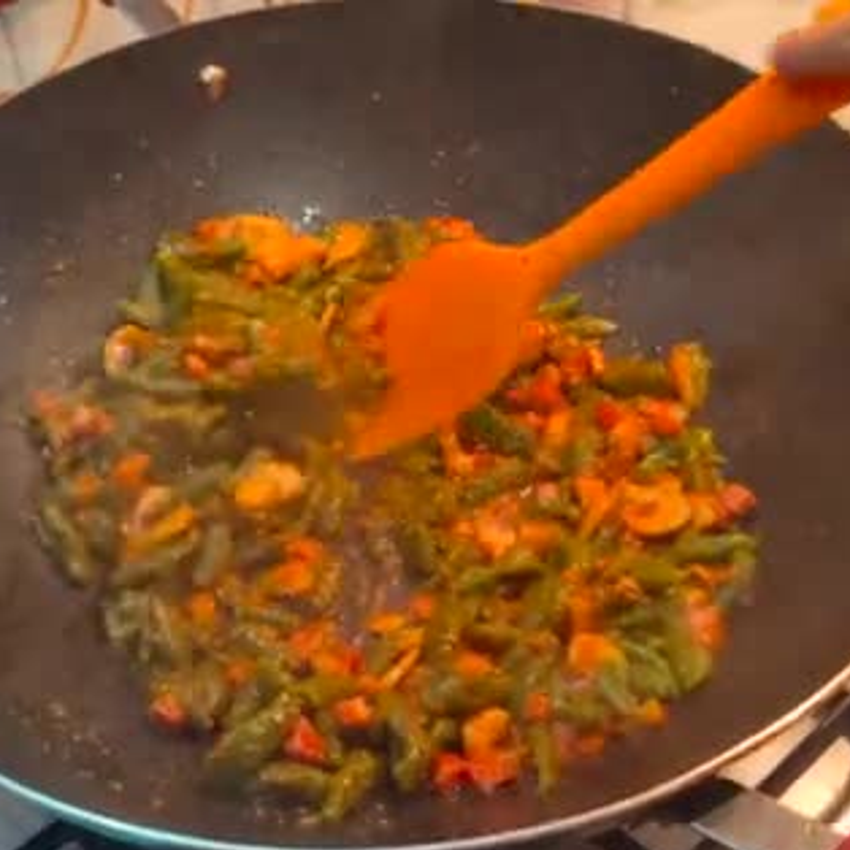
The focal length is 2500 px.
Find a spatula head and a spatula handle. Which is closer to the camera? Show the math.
Spatula head: pixel (450, 337), depth ≈ 80.1 cm
Spatula handle: pixel (694, 163), depth ≈ 71.5 cm
Depths: 71.5 < 80.1
Closer to the camera: spatula handle
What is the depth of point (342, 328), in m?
0.855
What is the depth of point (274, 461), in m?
0.821
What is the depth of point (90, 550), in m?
0.790
